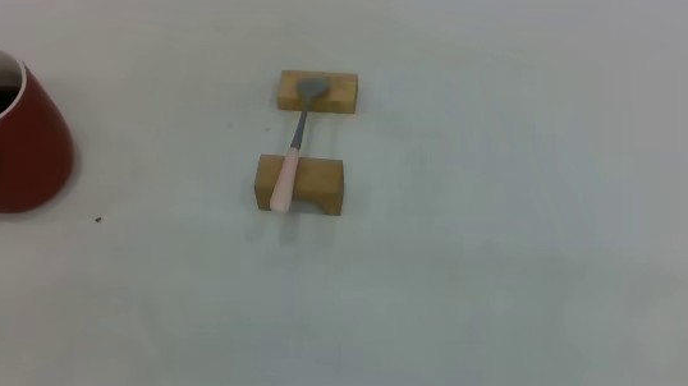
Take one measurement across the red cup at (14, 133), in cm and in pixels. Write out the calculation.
True size ≈ 10.6 cm
Edges: (14, 58), (14, 212)
Size in the image = 212 - 58 = 154 px
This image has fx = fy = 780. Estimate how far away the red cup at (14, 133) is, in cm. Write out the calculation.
Depth = focal length × true size / size in the image = 780 × 10.6 / 154 = 53.7 cm
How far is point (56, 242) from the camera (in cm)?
55.1
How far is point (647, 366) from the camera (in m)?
0.512
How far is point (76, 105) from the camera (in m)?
0.610
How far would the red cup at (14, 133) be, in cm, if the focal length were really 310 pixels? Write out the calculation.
Depth = focal length × true size / size in the image = 310 × 10.6 / 154 = 21.3 cm
